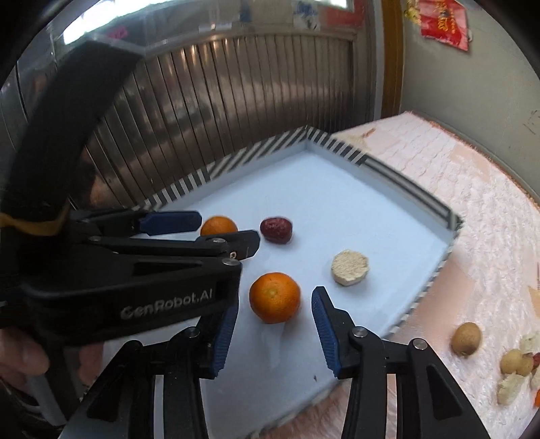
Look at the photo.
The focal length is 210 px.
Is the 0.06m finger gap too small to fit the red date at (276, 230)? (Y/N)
N.
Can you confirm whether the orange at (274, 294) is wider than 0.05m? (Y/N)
N.
